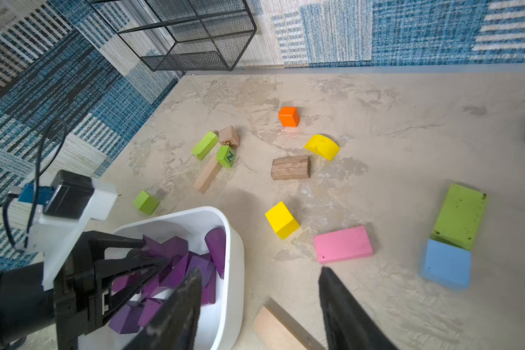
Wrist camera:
Find: distance between gripper tips and the orange block seen at (289, 118). (in cm)
Answer:
30.8
I'm aiming for the pink bar seen at (340, 245): left or right from here?
Answer:
right
What's the approach distance from the fingertips to the white storage bin seen at (189, 224), in cm?
Answer:
18.6
For alignment with the white storage bin seen at (189, 224), would you move the gripper left or right?
Answer:
left
Would the hand remain short of the pink bar seen at (340, 245) following a 30 cm forward move along its axis?
Answer:
no
